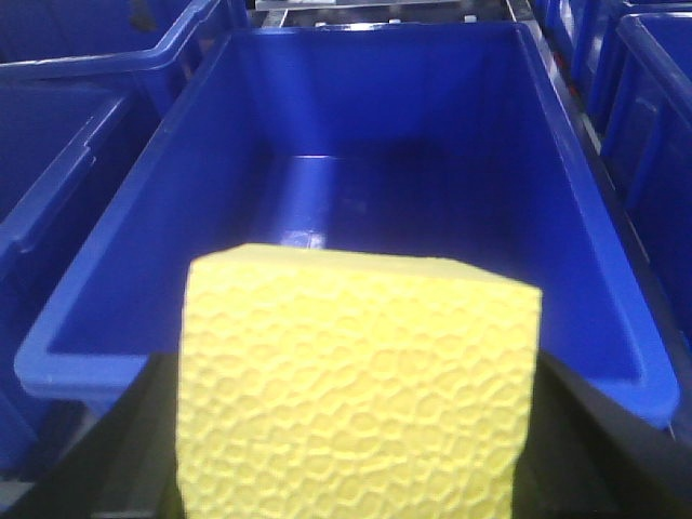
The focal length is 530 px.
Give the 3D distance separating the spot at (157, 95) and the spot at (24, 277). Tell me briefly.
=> Approximately 236 millimeters.
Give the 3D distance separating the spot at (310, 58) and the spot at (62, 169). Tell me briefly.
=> Approximately 308 millimeters.
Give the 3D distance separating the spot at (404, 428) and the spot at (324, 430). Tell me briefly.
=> Approximately 12 millimeters.
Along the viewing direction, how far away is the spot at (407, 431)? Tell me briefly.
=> Its depth is about 82 millimeters.
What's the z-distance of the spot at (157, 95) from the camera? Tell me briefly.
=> About 534 millimeters.
